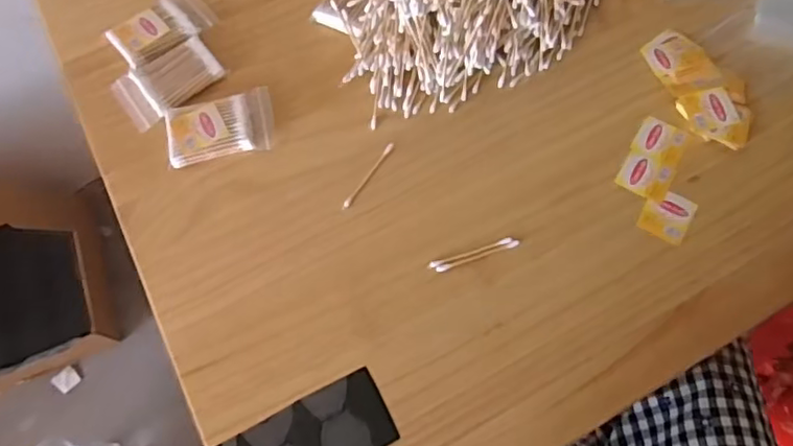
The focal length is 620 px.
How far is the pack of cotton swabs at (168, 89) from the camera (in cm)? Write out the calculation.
Endpoints: (124, 110), (209, 50)
Actual size: about 9.8 cm
Size in the image = sqrt((209 - 124)^2 + (110 - 50)^2) = 104 px
Depth = focal length * actual size / size in the image = 620 * 9.8 / 104 = 58.4 cm
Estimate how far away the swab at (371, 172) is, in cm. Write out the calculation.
Endpoints: (393, 143), (342, 209)
Actual size: about 7.4 cm
Size in the image = sqrt((393 - 342)^2 + (209 - 143)^2) = 83 px
Depth = focal length * actual size / size in the image = 620 * 7.4 / 83 = 55.3 cm
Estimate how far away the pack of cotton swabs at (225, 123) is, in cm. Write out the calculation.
Endpoints: (166, 139), (273, 115)
Actual size: about 9.8 cm
Size in the image = sqrt((273 - 166)^2 + (139 - 115)^2) = 110 px
Depth = focal length * actual size / size in the image = 620 * 9.8 / 110 = 55.2 cm
